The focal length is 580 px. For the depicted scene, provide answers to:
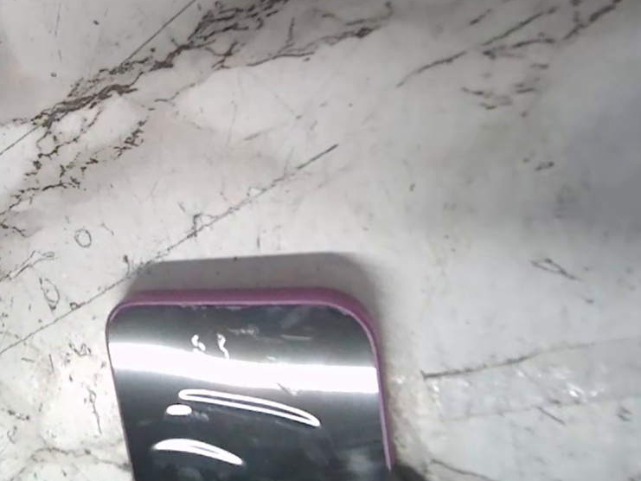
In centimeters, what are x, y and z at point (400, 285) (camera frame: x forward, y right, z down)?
(15.8, 1.6, 0.9)

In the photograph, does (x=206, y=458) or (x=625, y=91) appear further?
(x=206, y=458)

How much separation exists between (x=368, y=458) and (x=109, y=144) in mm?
98

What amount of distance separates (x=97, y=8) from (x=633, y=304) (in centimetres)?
13.6

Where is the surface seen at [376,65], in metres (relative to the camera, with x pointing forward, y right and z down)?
(0.143, 0.011, -0.038)

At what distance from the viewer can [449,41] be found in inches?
5.56

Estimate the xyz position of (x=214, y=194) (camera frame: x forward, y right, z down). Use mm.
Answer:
(155, -27, -11)

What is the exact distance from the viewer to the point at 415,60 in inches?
5.62

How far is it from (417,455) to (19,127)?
0.134 metres

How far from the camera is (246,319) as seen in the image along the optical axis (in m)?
0.152

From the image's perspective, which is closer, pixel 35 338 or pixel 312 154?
pixel 312 154

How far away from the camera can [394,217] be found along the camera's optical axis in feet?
0.503

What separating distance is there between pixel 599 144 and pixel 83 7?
12.0cm

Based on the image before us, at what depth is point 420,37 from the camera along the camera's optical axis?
141 mm

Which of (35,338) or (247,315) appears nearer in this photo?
(247,315)

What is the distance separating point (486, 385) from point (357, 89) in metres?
0.071

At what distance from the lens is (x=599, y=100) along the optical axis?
0.143 metres

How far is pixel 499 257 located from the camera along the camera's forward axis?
0.154 metres

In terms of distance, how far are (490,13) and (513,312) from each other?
6.2 cm

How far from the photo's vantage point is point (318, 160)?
150 mm

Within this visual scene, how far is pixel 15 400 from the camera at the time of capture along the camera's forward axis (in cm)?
18.1
